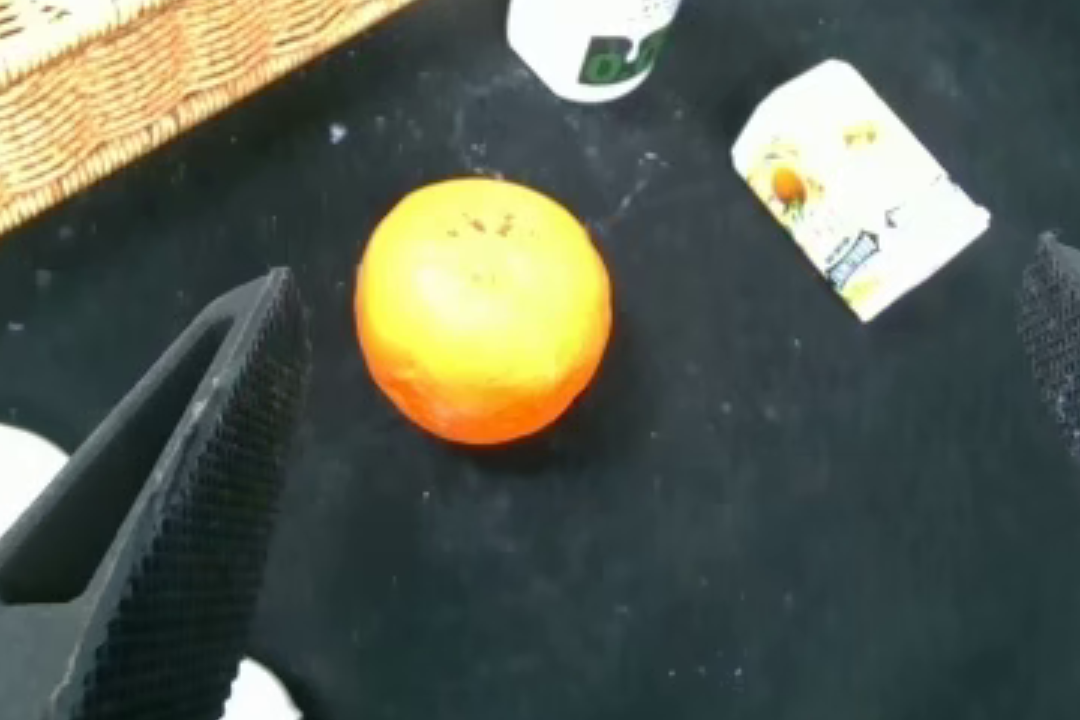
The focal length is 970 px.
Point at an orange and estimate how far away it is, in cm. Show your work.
Position in the image: (478, 277)
Endpoints: (483, 181), (483, 442)
Apparent span = 442 - 181 = 261 px
True span ~ 7.1 cm
Distance from the camera = focal length * true span / apparent span = 970 * 7.1 / 261 = 26.4 cm
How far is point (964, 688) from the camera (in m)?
0.300
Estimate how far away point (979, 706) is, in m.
0.299
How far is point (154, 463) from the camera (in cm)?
8.7
